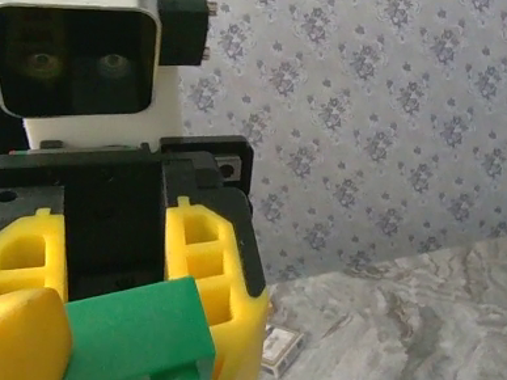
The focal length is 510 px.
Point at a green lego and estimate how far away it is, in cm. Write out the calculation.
Location: (142, 333)
Opposite edges: (72, 355), (214, 355)
Span in the image = 214 - 72 = 142 px
Real span ≈ 2.6 cm
Depth = focal length · real span / span in the image = 510 · 2.6 / 142 = 9.3 cm
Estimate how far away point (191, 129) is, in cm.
73.6
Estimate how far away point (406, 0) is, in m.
0.701
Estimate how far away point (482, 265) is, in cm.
70.8
